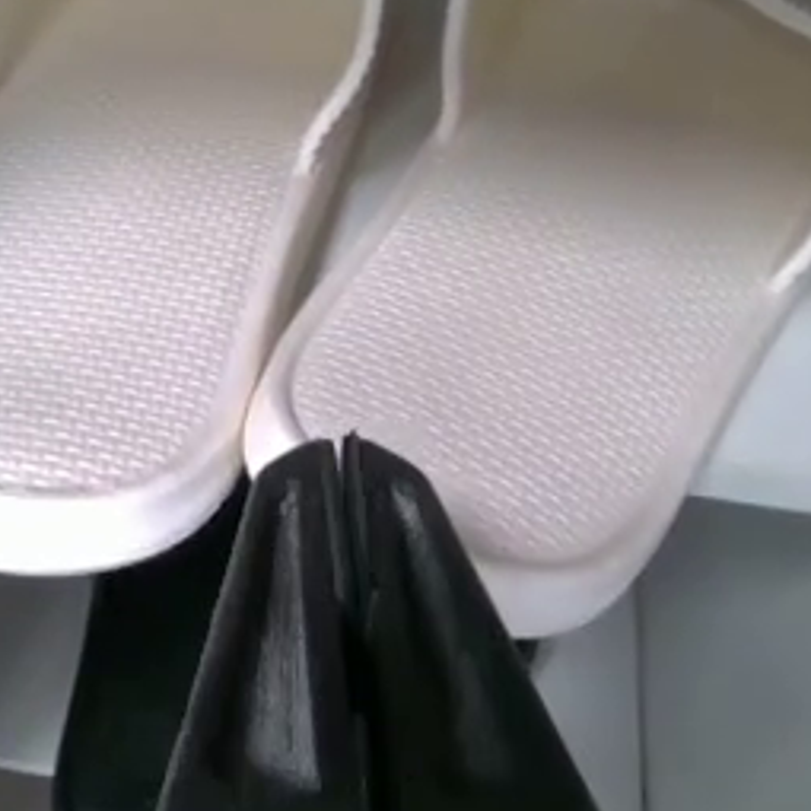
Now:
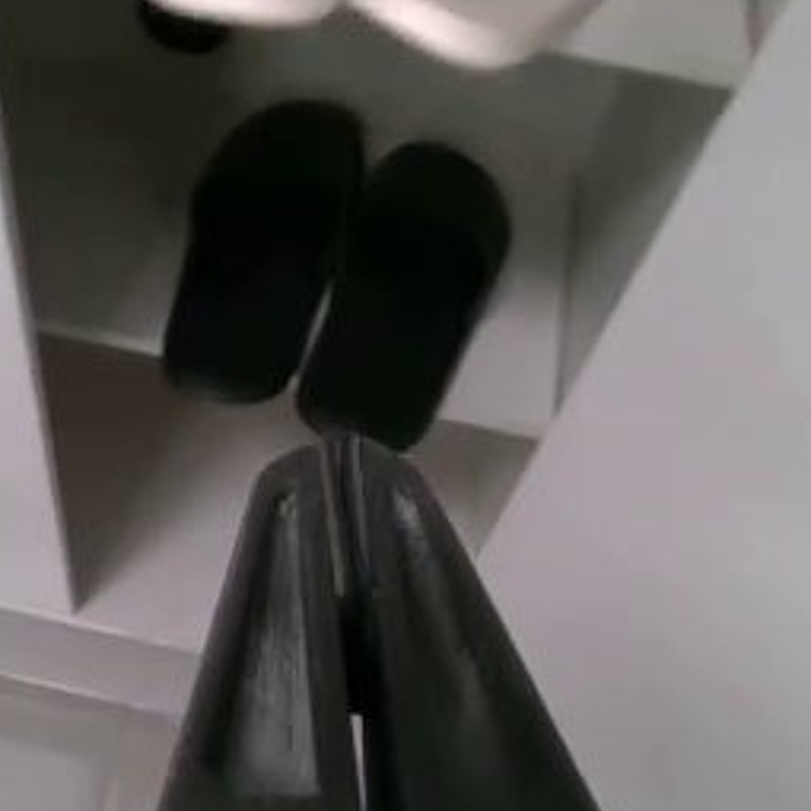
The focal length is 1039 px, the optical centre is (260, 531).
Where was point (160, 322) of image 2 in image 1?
[58, 663]
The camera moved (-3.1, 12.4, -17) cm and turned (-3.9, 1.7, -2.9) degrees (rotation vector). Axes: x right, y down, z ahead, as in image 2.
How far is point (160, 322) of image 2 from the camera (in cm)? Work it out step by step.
Same point in image 1: (58, 663)
Lens distortion: small
With the camera's turn undone = (58, 663) rotated by (3.9, -1.7, 2.9) degrees = (22, 581)
Shift in y = 581 − 322 = 259 px
Pixels from centre = 581 − 531 = 50 px
Depth = (focal length × move down − pixels from centre × move ahead) / shift = (1039 × 12.4 − 50 × (-17)) / 259 = (12883.6 − (-850)) / 259 = 13733.6 / 259 = 53.0 cm
